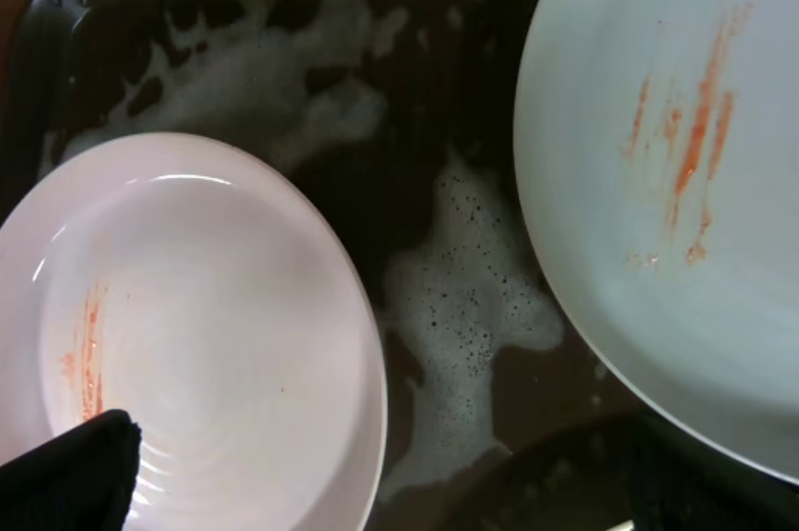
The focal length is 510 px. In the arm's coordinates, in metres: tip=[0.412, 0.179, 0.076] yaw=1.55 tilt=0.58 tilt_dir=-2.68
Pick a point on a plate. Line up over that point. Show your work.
Plate: at (168, 303)
Spot straight below the gripper: (446, 374)
Gap right in the picture ~ -0.112 m
Gap up in the picture ~ 0.022 m
Picture right, in the arm's axes = (cos(yaw), sin(yaw)) = (cos(1.55), sin(1.55)) = (0.021, 1.000)
Picture up, in the arm's axes = (-sin(yaw), cos(yaw)) = (-1.000, 0.021)
Move = gap right * picture right + gap up * picture up = -0.112 * (0.021, 1.000) + 0.022 * (-1.000, 0.021) = (-0.024, -0.112) m
Goal = tip + move = (0.412, 0.179) + (-0.024, -0.112) = (0.388, 0.067) m
Length of the move = sqrt((-0.024)**2 + (-0.112)**2) = 0.115 m
Already lined up (within 0.02 m)? 0.115 >= 0.02, so no
